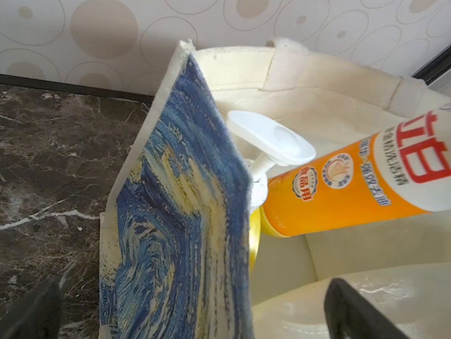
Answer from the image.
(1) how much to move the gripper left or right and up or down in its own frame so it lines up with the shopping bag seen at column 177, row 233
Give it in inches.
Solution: 0.4 inches left, then 2.0 inches down
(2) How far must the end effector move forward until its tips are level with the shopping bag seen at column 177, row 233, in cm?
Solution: ~7.7 centimeters
